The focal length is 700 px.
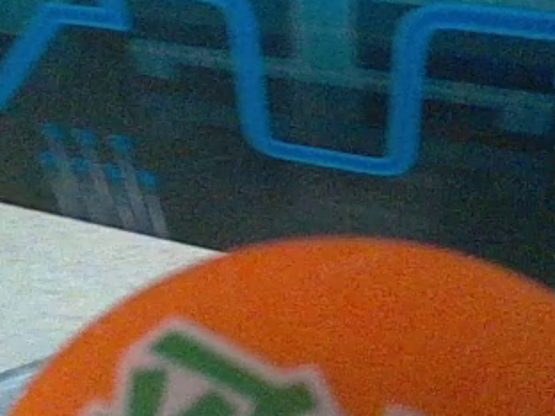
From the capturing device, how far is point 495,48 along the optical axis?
438 mm

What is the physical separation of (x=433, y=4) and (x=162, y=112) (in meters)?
0.244

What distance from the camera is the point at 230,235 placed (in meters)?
0.668

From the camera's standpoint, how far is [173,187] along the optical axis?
2.117ft

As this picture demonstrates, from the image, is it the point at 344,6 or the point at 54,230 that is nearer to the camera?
the point at 344,6

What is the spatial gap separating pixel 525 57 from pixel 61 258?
1.575ft

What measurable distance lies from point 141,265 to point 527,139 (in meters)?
0.383

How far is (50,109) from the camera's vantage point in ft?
2.048

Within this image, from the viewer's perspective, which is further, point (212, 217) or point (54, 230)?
point (54, 230)

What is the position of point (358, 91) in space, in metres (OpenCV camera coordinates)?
(0.056, -0.081, 0.497)

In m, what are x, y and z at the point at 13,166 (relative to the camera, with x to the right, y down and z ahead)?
(-0.271, -0.043, 0.710)

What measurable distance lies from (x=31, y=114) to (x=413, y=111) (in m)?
0.352

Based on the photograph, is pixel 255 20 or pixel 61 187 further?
pixel 61 187

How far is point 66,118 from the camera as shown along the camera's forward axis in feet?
2.050

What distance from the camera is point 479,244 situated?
56.6cm

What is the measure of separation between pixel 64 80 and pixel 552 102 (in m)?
0.383

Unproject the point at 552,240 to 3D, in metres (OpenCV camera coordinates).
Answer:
(0.210, 0.026, 0.536)

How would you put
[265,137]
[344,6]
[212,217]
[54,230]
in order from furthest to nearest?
[54,230] > [212,217] > [265,137] > [344,6]

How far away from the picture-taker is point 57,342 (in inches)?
24.99

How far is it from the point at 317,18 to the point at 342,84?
52mm

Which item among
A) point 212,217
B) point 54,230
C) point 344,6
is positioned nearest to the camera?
point 344,6

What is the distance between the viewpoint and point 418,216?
0.565 meters

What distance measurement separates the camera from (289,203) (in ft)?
1.994
